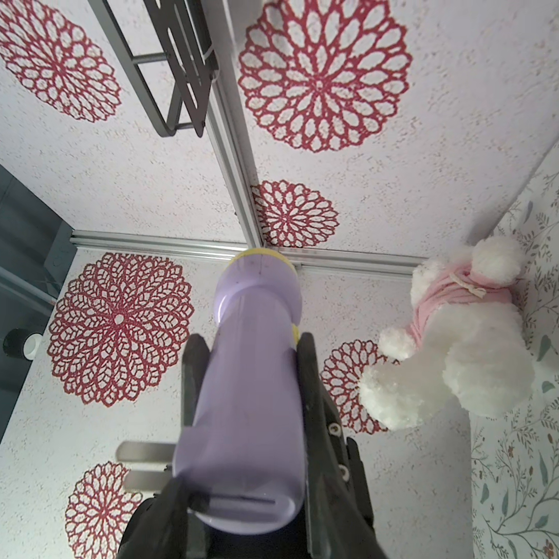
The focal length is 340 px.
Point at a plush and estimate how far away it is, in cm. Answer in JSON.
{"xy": [460, 352], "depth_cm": 34.4}
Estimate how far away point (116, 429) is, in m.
0.74
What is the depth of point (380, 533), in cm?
58.7
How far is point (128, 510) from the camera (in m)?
0.68
